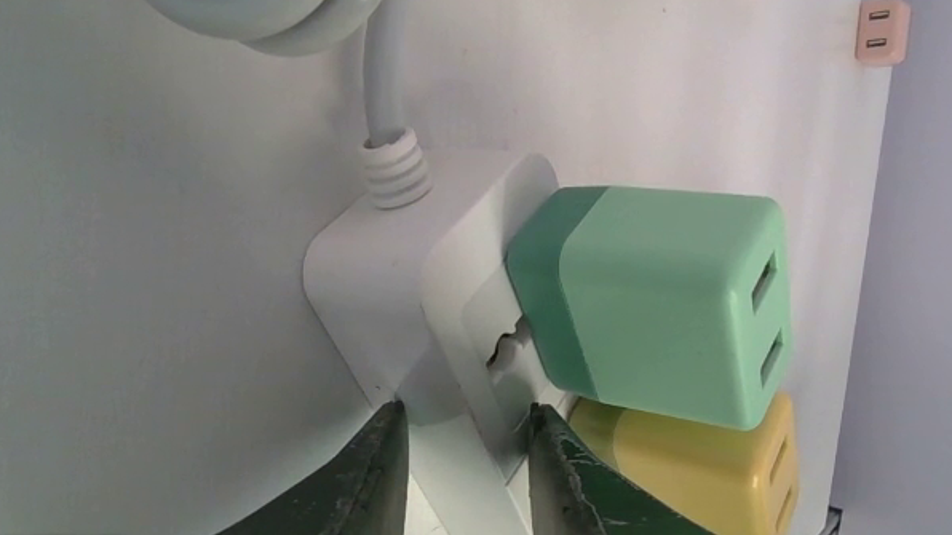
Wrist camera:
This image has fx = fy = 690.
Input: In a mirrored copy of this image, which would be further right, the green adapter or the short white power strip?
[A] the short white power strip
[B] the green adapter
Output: [A]
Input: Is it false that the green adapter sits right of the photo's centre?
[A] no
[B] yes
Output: [A]
